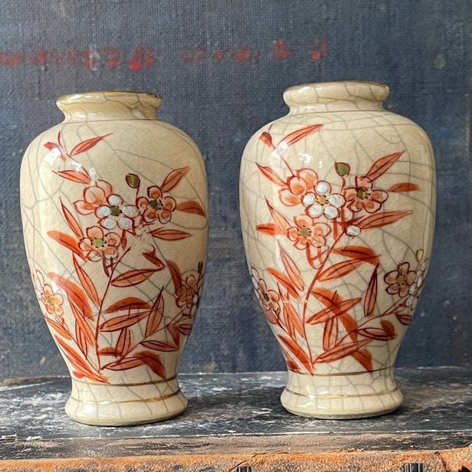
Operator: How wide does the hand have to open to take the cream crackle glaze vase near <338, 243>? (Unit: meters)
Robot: 0.068 metres
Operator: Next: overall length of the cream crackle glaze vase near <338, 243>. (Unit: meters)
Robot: 0.123 metres
